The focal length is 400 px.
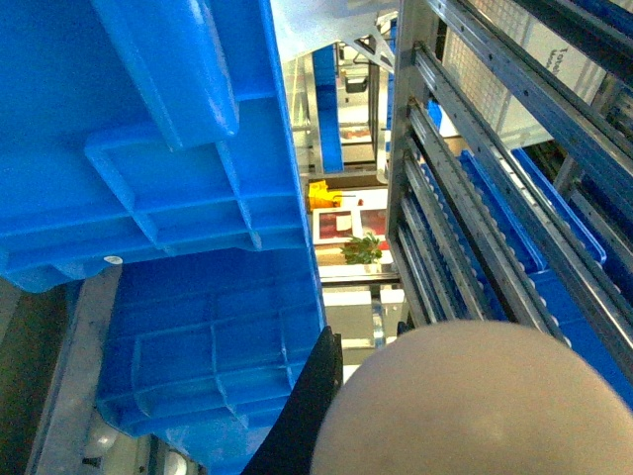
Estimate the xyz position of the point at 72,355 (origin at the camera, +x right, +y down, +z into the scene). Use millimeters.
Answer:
(-141, 61, 225)

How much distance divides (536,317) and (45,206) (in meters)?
0.647

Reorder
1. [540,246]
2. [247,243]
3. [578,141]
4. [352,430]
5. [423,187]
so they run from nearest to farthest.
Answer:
[352,430]
[247,243]
[578,141]
[540,246]
[423,187]

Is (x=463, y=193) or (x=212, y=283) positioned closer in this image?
(x=212, y=283)

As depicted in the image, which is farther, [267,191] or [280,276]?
[280,276]

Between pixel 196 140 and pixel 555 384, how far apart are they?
0.403 ft

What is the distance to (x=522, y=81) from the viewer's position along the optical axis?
53.7 cm

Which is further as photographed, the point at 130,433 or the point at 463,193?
the point at 463,193

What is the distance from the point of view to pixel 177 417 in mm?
302

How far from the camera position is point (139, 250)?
8.51 inches

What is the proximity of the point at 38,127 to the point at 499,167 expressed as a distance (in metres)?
0.636

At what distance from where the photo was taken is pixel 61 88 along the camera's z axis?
0.433 feet

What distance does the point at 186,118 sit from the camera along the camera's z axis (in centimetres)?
12.9

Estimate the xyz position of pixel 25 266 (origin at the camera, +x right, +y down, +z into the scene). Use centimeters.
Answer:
(-14.5, 0.9, 19.4)

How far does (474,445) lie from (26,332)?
26.2 cm

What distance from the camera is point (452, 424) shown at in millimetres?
67

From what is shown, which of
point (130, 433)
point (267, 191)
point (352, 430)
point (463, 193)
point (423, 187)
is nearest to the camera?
point (352, 430)

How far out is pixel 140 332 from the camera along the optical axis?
28.4cm

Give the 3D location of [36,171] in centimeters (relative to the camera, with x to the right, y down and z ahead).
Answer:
(-11.4, -3.0, 16.0)

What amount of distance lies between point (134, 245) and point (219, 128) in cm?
9.5

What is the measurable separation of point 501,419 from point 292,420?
1.58 inches

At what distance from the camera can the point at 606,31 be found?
17.12 inches

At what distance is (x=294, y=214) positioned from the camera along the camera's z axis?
0.653 ft
